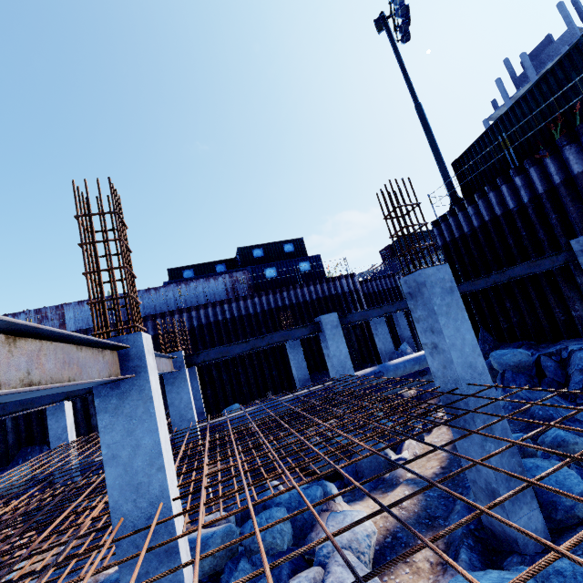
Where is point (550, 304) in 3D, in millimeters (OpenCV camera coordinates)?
(8870, 452, 9977)

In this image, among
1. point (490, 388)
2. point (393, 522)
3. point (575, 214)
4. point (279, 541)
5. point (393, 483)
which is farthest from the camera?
point (575, 214)

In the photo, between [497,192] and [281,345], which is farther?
[281,345]

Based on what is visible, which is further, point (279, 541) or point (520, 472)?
point (279, 541)

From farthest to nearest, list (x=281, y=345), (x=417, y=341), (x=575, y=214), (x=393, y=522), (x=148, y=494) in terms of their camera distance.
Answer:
(x=417, y=341) > (x=281, y=345) > (x=575, y=214) > (x=393, y=522) > (x=148, y=494)

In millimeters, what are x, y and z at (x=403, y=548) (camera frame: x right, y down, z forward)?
(2107, 4859, 5504)

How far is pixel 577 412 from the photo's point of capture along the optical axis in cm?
290

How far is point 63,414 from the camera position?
11367 millimetres

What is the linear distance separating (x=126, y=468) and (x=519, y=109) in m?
15.4

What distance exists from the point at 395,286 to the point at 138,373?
86.0 ft

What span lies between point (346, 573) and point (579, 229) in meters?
10.9

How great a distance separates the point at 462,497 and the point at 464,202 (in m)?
13.0

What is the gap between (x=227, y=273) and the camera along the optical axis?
852 inches

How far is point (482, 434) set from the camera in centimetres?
288

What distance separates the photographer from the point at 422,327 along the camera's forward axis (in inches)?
206

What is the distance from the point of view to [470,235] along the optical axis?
40.0 feet

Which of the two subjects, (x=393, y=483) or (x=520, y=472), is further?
(x=393, y=483)

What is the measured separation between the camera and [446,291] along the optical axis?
502cm

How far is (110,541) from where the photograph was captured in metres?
2.79

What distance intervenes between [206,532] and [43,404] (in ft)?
17.4

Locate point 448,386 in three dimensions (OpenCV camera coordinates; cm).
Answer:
(266, 161, 493)

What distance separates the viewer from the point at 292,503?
21.8ft

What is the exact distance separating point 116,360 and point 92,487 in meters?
2.79
